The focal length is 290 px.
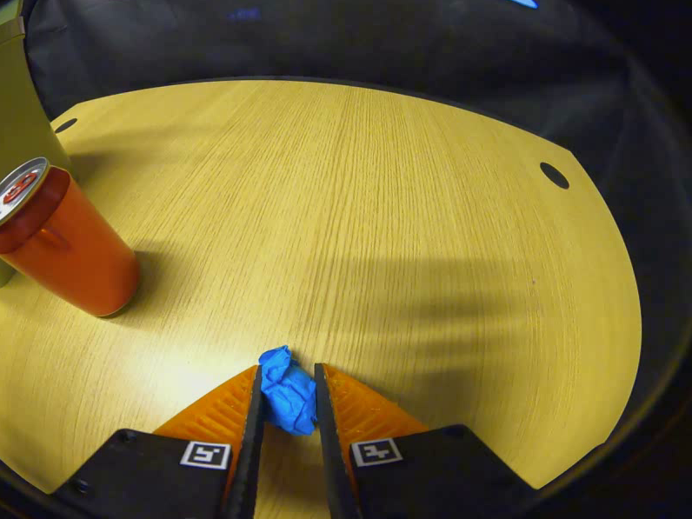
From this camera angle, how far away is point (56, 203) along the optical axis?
0.230ft

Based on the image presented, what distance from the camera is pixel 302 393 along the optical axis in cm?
11.6

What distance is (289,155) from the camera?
23.6cm

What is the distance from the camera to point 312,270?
0.574 ft

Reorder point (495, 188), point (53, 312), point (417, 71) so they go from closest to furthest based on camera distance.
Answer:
point (53, 312) → point (495, 188) → point (417, 71)

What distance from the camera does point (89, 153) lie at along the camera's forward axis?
212mm

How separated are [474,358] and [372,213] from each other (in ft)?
0.442

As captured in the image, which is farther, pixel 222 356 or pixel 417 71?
pixel 417 71

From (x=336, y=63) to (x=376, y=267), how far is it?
1.760 ft

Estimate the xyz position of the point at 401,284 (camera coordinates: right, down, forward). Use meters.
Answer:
(0.036, 0.017, 0.179)

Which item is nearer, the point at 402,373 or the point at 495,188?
the point at 402,373

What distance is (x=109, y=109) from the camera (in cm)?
27.4

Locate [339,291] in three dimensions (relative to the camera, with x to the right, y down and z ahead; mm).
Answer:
(-3, 21, 170)

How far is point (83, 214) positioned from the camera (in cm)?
9.0

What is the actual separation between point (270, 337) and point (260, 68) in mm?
620

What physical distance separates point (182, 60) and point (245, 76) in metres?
0.169

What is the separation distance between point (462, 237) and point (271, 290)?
0.493ft

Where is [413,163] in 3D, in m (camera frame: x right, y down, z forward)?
(0.067, -0.101, 0.254)

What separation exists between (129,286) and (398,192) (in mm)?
211

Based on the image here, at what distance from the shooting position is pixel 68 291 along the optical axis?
0.094 m

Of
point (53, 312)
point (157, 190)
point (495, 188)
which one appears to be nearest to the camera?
point (53, 312)

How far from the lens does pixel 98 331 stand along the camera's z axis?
12.5cm

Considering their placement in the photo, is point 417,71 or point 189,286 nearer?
point 189,286
